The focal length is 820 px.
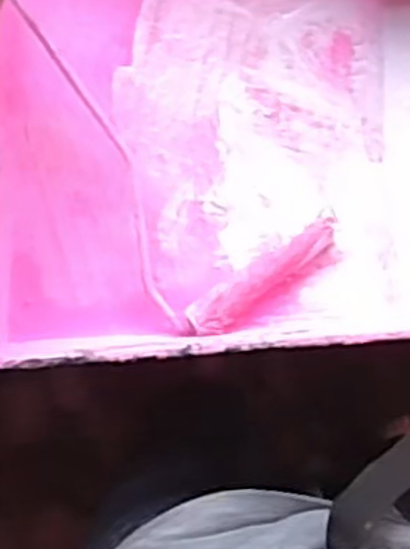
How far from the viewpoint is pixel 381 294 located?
53.6 cm

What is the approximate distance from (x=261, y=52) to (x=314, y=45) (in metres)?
0.036

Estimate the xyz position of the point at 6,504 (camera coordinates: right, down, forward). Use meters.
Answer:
(-0.297, 0.344, 1.342)

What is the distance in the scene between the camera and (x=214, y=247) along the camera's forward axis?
0.514m

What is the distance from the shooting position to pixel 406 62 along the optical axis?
1.797 feet

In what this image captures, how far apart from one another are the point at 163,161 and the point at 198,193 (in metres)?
0.029

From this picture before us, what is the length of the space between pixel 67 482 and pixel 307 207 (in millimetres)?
914

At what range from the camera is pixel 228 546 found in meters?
0.478

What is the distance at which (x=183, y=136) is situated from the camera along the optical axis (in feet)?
1.687

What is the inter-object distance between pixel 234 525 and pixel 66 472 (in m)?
0.847

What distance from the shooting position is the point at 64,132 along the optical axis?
50.0cm

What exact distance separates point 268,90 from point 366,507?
0.260 m

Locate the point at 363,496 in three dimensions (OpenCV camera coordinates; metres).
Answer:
(0.080, 0.110, 0.420)

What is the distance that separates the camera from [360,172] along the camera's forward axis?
533mm

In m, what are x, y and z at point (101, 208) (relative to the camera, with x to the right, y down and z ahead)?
(-0.062, -0.041, 0.505)

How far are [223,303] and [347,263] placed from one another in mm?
93

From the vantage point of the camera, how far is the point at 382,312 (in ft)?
1.765

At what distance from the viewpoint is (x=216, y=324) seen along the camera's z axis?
0.491 m
